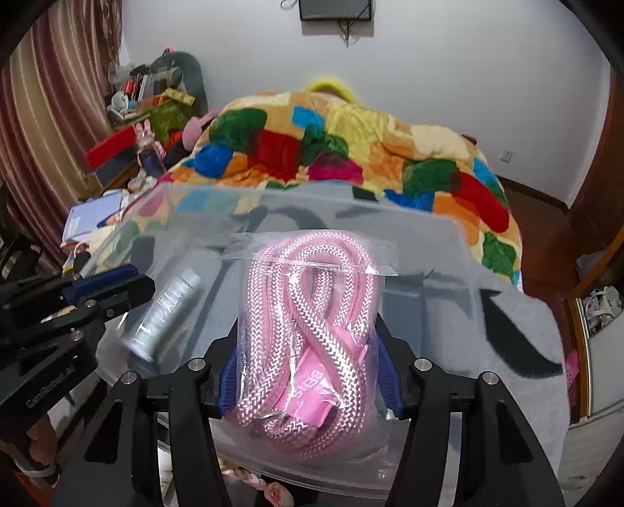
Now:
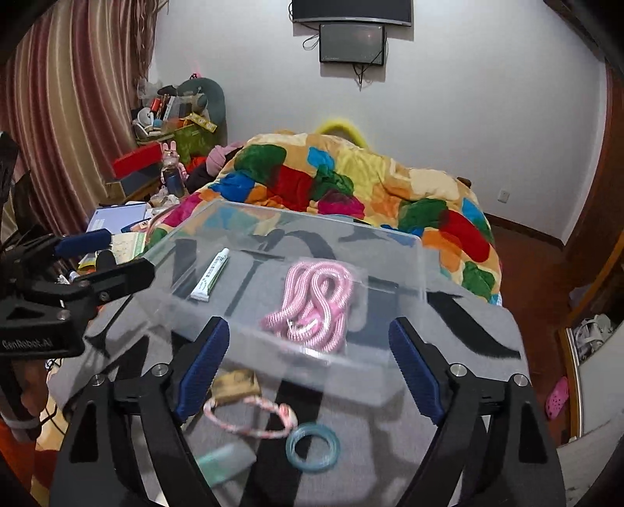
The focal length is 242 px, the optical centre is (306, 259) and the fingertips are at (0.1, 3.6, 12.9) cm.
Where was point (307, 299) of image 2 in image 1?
[292, 330]
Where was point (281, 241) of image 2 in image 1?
[264, 222]
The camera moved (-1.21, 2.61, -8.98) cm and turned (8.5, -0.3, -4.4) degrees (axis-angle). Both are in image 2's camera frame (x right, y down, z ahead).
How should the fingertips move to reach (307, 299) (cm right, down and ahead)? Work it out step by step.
Same point in image 1: (292, 330)
Lens distortion: small
Without the rotation = (292, 330) rotated by (-8.5, 0.3, 4.4) degrees = (285, 370)
Parallax in y = 370 − 299 = 71 px
Pixels from centre = 370 − 259 = 111 px
Depth = (focal length × move down − pixels from centre × move ahead) ÷ parallax = (242 × 2.61 − 111 × (-8.98)) ÷ 71 = (631.62 − (-996.78)) ÷ 71 = 1628.4 ÷ 71 = 22.9 cm
Right of the camera = (x − centre x) × depth ÷ focal length = (307 − 306) × 22.9 ÷ 242 = 0.1 cm
Down from the camera = (y − centre y) × depth ÷ focal length = (299 − 259) × 22.9 ÷ 242 = 3.8 cm
From the fingertips = (right, down, depth) − fingertips = (0.1, 3.8, 22.9) − (0.1, 3.6, 12.9) = (0.0, 0.2, 10.0) cm
Between the fingers? no
